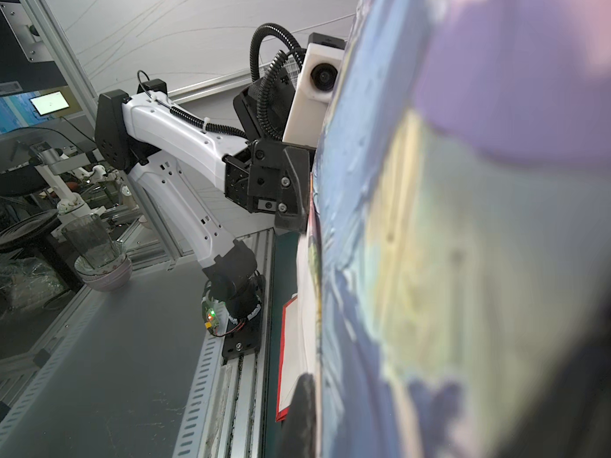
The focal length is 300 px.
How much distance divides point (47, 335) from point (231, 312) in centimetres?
51.3

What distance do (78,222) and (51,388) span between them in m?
0.371

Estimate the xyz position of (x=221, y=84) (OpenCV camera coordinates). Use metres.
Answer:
(-0.192, -0.314, 0.690)

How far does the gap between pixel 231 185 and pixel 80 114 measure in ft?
2.411

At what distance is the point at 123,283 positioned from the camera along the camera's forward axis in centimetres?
83.9

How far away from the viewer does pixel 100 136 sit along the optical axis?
0.438 meters

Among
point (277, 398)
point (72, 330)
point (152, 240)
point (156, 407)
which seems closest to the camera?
point (277, 398)

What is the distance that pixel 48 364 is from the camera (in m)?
0.657

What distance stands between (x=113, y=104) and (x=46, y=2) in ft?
1.470

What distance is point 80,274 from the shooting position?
78.7cm

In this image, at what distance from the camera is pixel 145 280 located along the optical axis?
32.98 inches

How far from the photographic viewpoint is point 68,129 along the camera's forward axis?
2.742 ft

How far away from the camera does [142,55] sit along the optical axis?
2.196ft

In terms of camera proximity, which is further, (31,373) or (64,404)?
(31,373)

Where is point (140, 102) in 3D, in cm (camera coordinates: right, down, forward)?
(-22.4, -16.1, 40.9)

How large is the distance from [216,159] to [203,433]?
369 millimetres

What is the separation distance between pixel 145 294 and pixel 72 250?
209mm

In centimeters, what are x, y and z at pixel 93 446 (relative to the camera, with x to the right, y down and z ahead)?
(-32.7, 31.3, 47.7)

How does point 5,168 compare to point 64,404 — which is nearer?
point 64,404

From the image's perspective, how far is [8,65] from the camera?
2.247 feet

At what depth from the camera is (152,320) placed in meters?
0.688

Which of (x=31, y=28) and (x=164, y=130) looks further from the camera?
(x=31, y=28)

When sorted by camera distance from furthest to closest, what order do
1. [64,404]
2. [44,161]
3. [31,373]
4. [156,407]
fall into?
[44,161]
[31,373]
[64,404]
[156,407]
